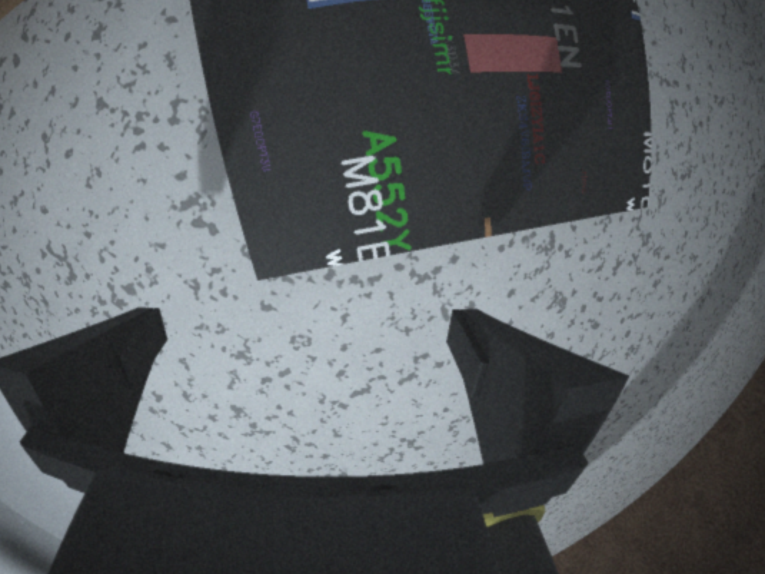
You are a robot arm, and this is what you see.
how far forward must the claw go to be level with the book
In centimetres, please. 2.2 centimetres.
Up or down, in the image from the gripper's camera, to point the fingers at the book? Up.
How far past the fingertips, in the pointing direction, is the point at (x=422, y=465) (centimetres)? 3.5 centimetres.
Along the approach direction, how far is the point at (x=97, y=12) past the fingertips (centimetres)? 2.8 centimetres.
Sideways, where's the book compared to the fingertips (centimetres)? Right 3.6 centimetres.
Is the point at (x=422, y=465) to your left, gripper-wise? No.
